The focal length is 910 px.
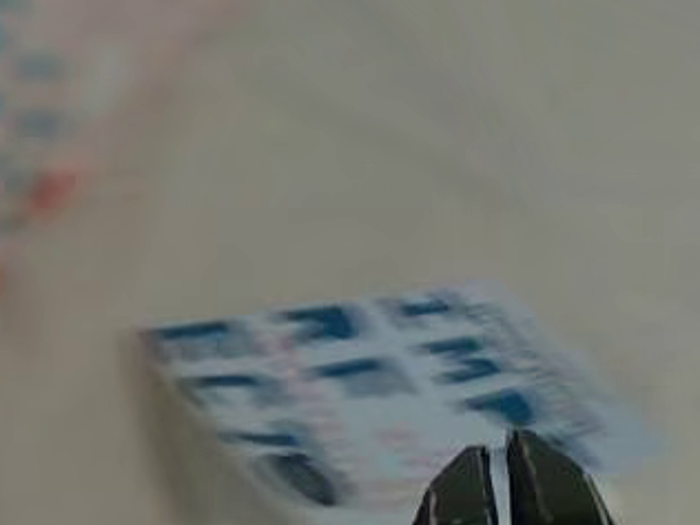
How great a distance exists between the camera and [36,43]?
351 mm

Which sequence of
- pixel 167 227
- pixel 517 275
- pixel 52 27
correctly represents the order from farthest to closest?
1. pixel 517 275
2. pixel 167 227
3. pixel 52 27

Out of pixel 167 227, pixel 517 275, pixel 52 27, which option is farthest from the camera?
pixel 517 275

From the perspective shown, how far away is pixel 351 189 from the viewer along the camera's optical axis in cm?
48.0

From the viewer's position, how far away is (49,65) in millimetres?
358

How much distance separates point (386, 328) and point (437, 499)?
0.339 metres

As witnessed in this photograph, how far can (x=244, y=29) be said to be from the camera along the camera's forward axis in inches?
20.14

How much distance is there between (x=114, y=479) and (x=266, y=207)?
0.161 m

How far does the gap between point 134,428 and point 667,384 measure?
296mm

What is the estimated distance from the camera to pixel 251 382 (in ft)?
1.243

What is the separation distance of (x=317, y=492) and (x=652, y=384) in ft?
0.777

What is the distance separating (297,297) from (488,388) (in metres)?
0.099

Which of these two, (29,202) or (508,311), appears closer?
(29,202)

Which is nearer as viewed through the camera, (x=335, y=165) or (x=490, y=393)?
(x=490, y=393)

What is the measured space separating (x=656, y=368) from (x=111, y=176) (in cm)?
30.7

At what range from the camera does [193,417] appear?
36.9 centimetres

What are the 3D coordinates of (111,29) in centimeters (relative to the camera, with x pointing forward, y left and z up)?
(40.3, 10.1, 9.9)

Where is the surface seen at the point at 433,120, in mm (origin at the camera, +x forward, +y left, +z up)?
(537, -50, 84)

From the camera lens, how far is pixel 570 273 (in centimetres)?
51.1

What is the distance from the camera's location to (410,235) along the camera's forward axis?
1.569 feet

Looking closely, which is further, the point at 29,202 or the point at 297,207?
the point at 297,207

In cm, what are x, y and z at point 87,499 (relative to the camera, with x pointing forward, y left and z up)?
(33.4, 9.6, -8.7)

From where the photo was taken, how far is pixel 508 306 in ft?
1.561
